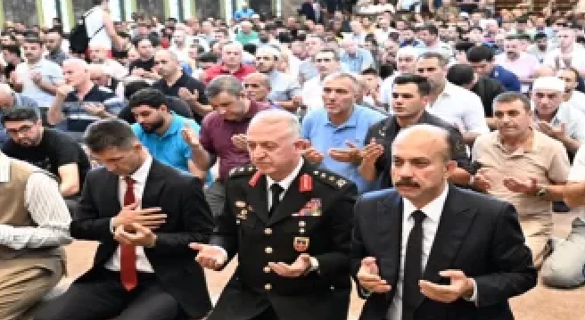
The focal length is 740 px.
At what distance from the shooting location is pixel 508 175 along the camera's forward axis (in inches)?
181

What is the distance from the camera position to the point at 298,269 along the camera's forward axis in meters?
3.09

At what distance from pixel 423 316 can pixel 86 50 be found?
9351 millimetres

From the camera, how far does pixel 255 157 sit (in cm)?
334

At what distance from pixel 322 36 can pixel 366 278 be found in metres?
9.29

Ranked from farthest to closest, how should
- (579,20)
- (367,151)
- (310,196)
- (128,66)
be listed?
(579,20) → (128,66) → (367,151) → (310,196)

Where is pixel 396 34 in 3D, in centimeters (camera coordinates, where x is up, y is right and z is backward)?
(208, 173, -1237)

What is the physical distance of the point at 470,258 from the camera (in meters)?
2.83

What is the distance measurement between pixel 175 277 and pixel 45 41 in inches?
306

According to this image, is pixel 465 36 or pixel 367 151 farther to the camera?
pixel 465 36

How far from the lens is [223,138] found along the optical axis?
547 cm

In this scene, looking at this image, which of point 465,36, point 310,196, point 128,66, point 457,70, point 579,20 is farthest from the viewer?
point 579,20

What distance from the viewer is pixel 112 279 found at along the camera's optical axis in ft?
13.4

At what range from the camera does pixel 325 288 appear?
3.49 metres

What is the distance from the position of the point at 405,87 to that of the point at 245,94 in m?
1.47

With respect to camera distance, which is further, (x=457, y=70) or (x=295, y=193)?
(x=457, y=70)

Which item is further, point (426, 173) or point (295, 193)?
point (295, 193)

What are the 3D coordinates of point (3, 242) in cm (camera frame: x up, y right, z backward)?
(-42, -148, -391)

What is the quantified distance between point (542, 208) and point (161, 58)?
377 cm

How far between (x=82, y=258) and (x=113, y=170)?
165cm

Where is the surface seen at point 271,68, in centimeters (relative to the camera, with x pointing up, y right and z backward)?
(95, -21, -781)

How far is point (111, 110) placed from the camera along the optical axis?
6880 mm

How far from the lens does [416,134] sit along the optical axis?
2.80 m
